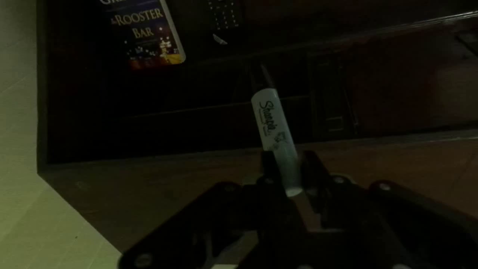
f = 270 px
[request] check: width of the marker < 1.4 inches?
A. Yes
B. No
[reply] A. Yes
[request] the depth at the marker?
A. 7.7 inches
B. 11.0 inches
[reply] A. 7.7 inches
